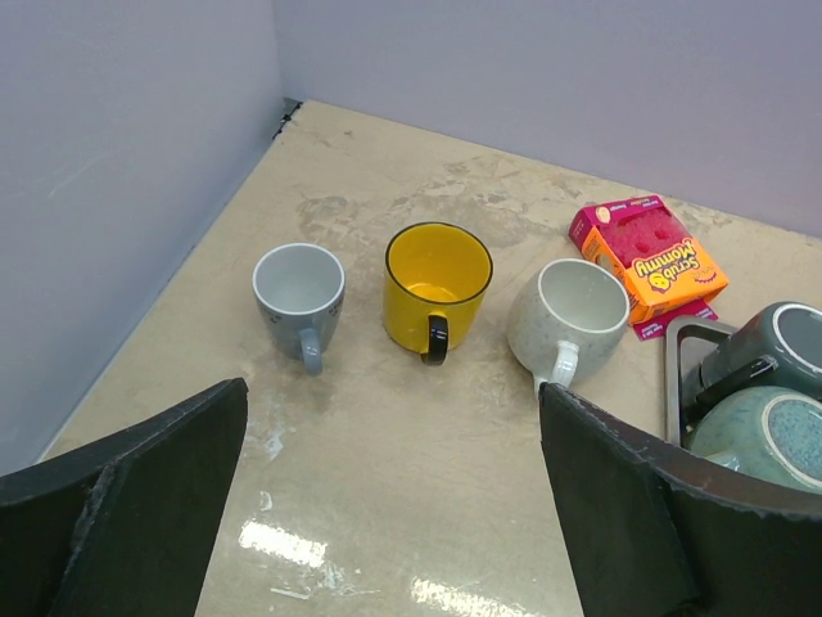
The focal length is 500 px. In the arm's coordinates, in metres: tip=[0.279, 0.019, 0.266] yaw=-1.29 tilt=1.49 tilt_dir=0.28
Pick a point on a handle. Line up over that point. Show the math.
Handle: pixel (438, 324)
Where the gripper would land: (366, 565)
Gap right in the image ~ 0.043 m
Gap up in the image ~ 0.153 m
Image right, in the arm's axes = (cos(yaw), sin(yaw)) = (cos(-1.29), sin(-1.29)) = (0.277, -0.961)
Image up, in the arm's axes = (-sin(yaw), cos(yaw)) = (0.961, 0.277)
Move = gap right * image right + gap up * image up = 0.043 * (0.277, -0.961) + 0.153 * (0.961, 0.277) = (0.159, 0.001) m
Goal = tip + move = (0.279, 0.019) + (0.159, 0.001) = (0.438, 0.020) m
Distance to move = sqrt(0.159**2 + 0.001**2) = 0.159 m
Lined up before the move (within 0.02 m)? 0.159 >= 0.02, so no
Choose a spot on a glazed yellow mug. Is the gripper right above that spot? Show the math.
Glazed yellow mug: pixel (438, 264)
Where the gripper would land: (366, 565)
Gap right in the image ~ 0.051 m
Gap up in the image ~ 0.248 m
Image right, in the arm's axes = (cos(yaw), sin(yaw)) = (cos(-1.29), sin(-1.29)) = (0.277, -0.961)
Image up, in the arm's axes = (-sin(yaw), cos(yaw)) = (0.961, 0.277)
Move = gap right * image right + gap up * image up = 0.051 * (0.277, -0.961) + 0.248 * (0.961, 0.277) = (0.252, 0.020) m
Goal = tip + move = (0.279, 0.019) + (0.252, 0.020) = (0.531, 0.039) m
Distance to move = sqrt(0.252**2 + 0.020**2) = 0.253 m
Lined up (within 0.02 m)? 0.253 >= 0.02, so no
